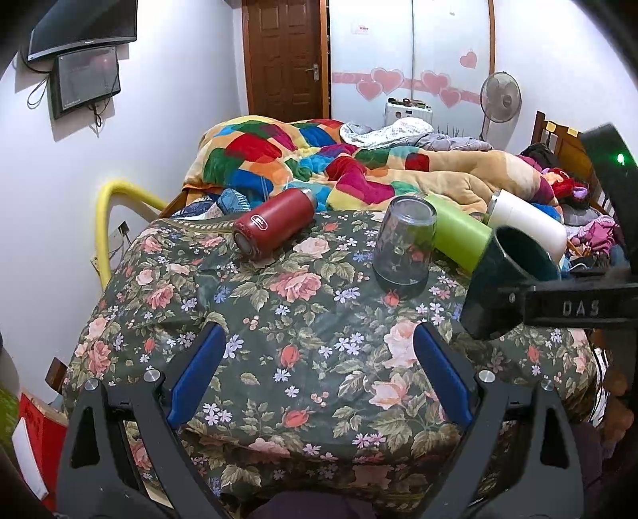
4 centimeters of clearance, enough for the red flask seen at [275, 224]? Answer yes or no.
No

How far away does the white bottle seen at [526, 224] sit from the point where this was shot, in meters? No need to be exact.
0.25 meters

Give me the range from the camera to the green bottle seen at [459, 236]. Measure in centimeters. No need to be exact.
26 centimeters

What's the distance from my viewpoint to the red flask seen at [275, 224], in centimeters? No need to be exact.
30 centimeters

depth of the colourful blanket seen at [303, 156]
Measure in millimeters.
853 millimeters

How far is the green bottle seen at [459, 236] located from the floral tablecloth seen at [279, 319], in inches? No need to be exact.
9 inches

